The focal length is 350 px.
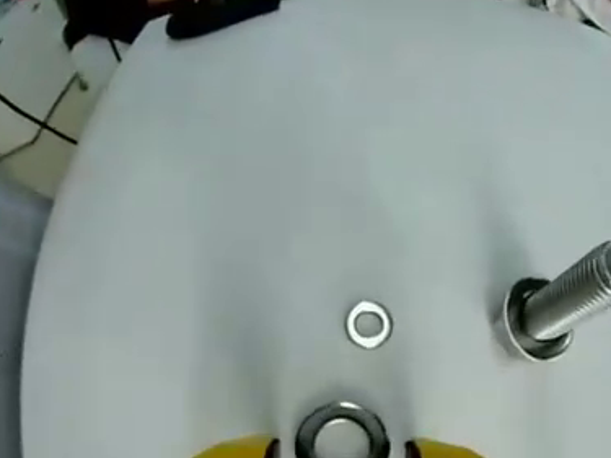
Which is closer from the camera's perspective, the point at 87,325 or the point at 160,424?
the point at 160,424

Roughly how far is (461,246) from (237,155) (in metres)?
0.124

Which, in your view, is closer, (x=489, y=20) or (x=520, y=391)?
(x=520, y=391)

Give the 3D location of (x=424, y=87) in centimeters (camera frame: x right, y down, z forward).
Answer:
(7.5, -9.6, 20.5)

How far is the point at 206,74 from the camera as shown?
0.769 feet

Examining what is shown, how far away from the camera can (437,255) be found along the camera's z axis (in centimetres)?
14.3

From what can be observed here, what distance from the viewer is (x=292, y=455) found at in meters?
0.107

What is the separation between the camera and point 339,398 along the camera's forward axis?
0.117 m

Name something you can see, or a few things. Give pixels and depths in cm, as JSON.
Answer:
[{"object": "large washer", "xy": [341, 445], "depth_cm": 10.8}, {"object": "small washer", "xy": [365, 326], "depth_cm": 13.0}]

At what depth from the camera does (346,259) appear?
0.479 feet

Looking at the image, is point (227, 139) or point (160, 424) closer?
point (160, 424)

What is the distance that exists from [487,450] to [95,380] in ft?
0.570

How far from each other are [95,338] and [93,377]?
0.019 m

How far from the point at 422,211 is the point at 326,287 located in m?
0.059

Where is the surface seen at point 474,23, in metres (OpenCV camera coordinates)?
(0.154, -0.207, 0.262)

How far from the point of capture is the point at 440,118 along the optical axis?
0.618 feet

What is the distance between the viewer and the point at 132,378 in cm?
12.7

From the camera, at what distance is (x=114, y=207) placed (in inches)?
7.00
